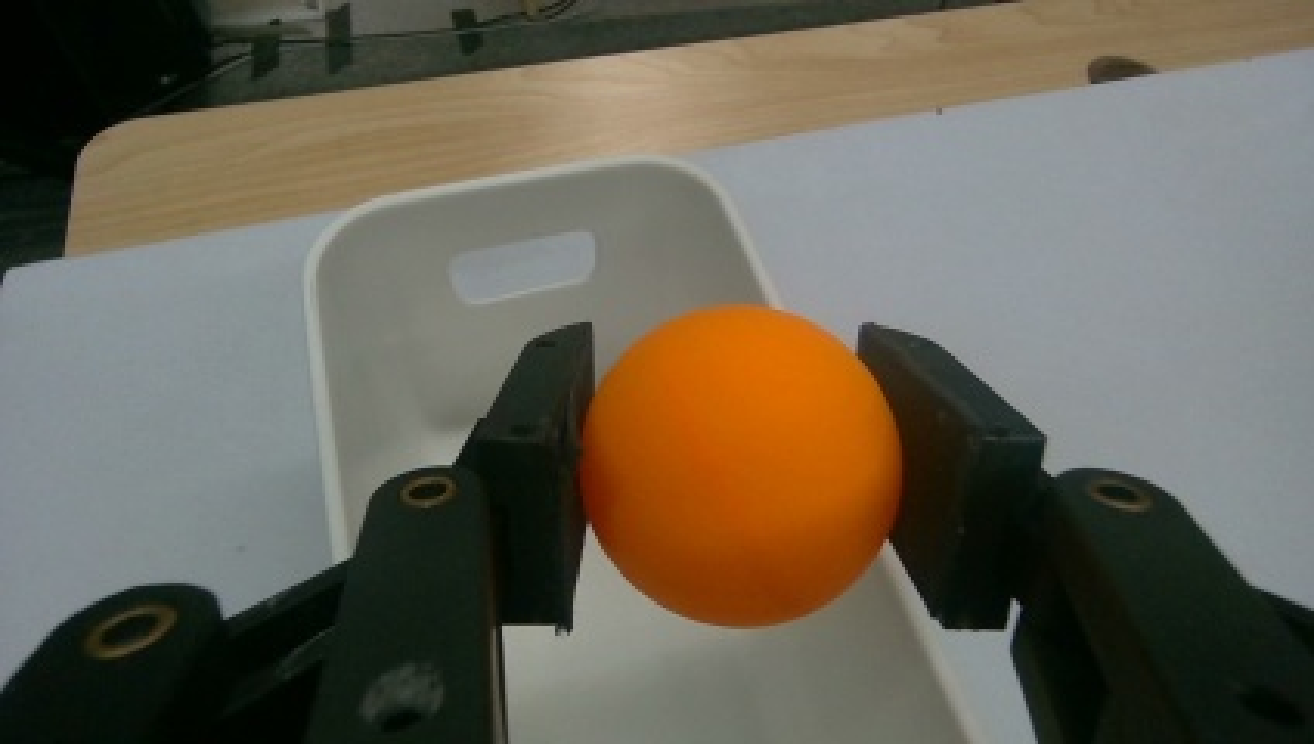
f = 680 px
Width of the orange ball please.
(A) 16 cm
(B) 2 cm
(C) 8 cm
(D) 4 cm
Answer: (D) 4 cm
